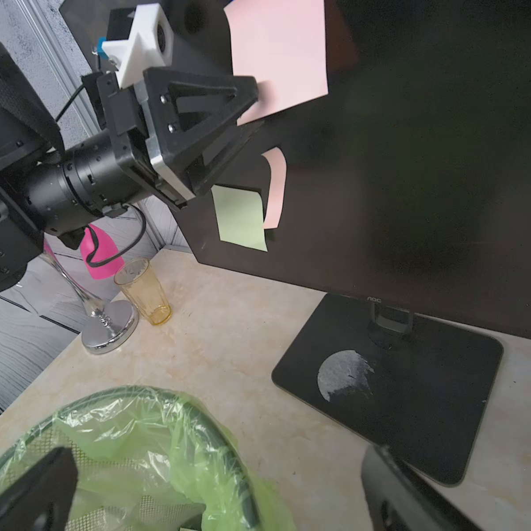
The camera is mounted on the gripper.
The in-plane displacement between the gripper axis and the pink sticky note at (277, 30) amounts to 1.4 inches to the right and 5.4 inches up.
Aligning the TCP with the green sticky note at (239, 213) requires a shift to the right.
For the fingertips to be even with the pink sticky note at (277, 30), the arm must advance 7.3 inches.
